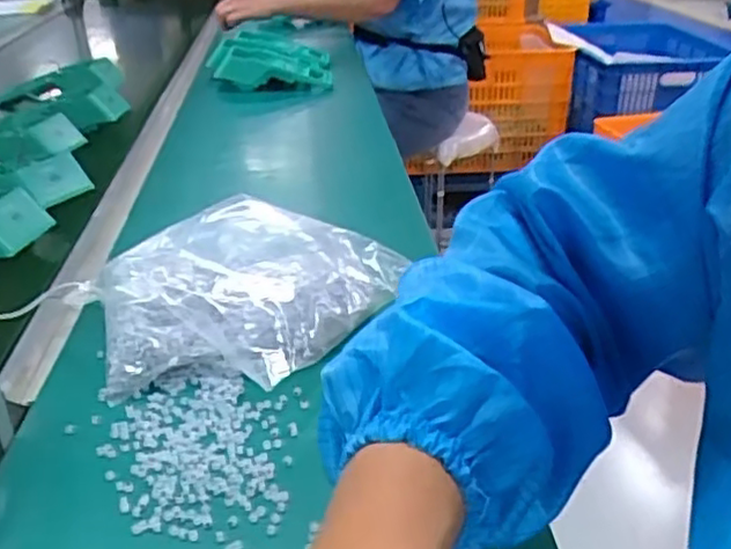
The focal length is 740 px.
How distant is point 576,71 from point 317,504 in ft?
7.075

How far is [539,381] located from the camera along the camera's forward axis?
0.288 m

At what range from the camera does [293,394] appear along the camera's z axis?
1.584 feet

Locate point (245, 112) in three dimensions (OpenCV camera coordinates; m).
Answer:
(-0.180, -0.243, 1.105)

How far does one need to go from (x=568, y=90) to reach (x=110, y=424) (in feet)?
6.857

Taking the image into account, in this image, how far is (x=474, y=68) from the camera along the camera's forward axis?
6.014ft

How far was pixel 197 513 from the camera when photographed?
0.394 meters

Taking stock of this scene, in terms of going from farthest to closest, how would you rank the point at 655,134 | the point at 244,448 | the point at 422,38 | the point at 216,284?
the point at 422,38
the point at 216,284
the point at 244,448
the point at 655,134

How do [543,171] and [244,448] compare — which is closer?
[543,171]

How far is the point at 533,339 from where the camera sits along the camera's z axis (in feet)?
0.927

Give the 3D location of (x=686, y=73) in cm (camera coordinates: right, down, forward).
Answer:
(99.8, -62.4, 228.0)

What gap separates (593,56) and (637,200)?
2199mm

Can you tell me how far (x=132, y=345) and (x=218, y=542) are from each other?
16.7 centimetres

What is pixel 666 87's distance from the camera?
2.244m

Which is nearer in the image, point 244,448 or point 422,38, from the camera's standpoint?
point 244,448

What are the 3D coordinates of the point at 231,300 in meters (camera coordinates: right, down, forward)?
(-0.094, 0.018, 0.518)

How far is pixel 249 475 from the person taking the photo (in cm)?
41.8

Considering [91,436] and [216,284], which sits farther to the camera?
[216,284]

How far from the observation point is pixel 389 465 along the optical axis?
0.249 meters

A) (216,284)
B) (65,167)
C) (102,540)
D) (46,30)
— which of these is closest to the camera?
(102,540)

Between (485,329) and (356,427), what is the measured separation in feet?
0.202

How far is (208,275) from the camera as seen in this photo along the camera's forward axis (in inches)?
20.95

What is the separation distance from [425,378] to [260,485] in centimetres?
18.3
